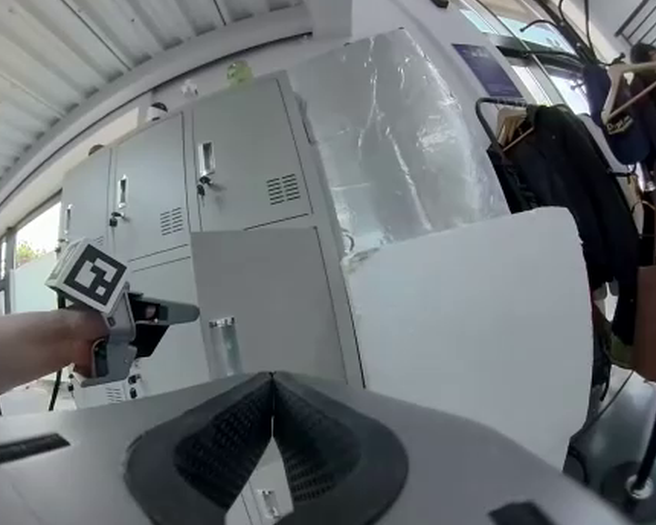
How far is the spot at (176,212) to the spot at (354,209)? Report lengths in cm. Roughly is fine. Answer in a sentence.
The vector from the spot at (176,212) to the spot at (354,209) has a length of 44 centimeters.
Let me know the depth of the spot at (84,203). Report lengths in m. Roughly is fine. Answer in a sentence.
The depth of the spot at (84,203) is 0.47 meters.
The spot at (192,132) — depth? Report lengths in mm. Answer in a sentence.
Along the camera's viewing axis, the spot at (192,132) is 506 millimeters out.
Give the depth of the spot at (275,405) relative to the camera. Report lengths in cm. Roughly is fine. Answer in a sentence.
Seen from the camera, the spot at (275,405) lies at a depth of 10 centimeters.
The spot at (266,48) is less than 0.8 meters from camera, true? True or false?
false
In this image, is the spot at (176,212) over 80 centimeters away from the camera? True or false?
false
